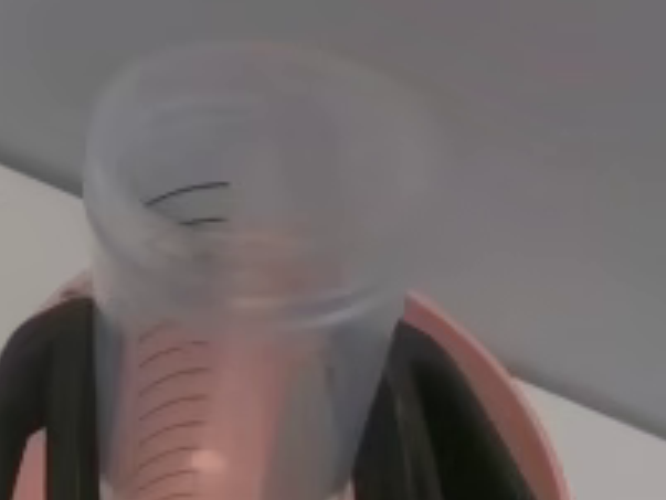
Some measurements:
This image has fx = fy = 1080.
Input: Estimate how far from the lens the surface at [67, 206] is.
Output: 40.5 centimetres
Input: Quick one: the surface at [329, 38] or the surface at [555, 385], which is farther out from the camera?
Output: The surface at [555, 385]
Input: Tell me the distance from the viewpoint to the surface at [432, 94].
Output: 35.9 centimetres
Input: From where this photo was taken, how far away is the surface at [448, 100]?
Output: 35.9 centimetres
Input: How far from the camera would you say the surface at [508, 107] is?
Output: 35.7 centimetres
